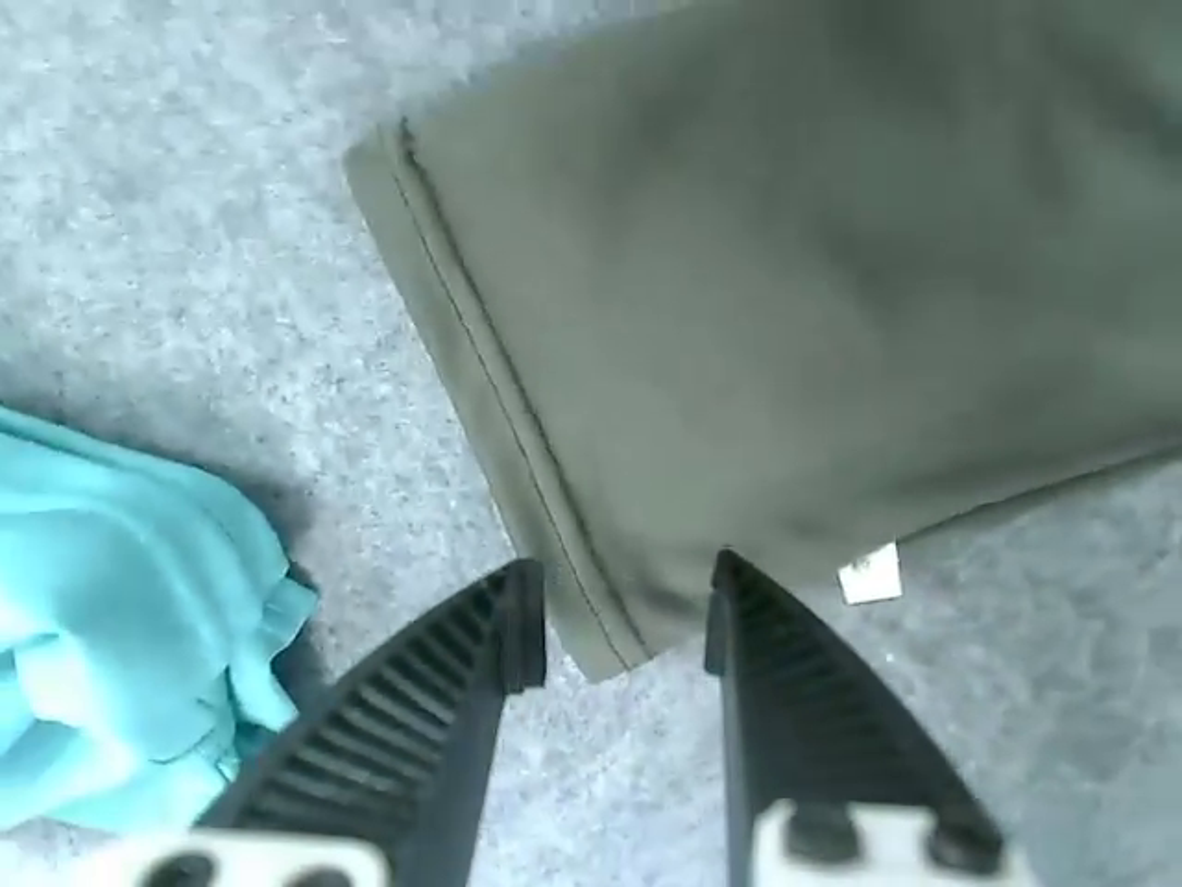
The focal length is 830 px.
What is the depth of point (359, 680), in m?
0.101
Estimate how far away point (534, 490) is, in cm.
24.0
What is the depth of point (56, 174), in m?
0.236
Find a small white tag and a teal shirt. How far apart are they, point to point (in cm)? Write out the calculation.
Small white tag: pixel (868, 577), depth ≈ 23.5 cm
Teal shirt: pixel (111, 610), depth ≈ 19.5 cm
Gap in the image plane ≈ 19.0 cm
Depth gap = 23.5 - 19.5 = 4.0 cm
Total distance = √(gap in the image plane² + depth gap²) = √(19.0² + 4.0²) = 19.4 cm
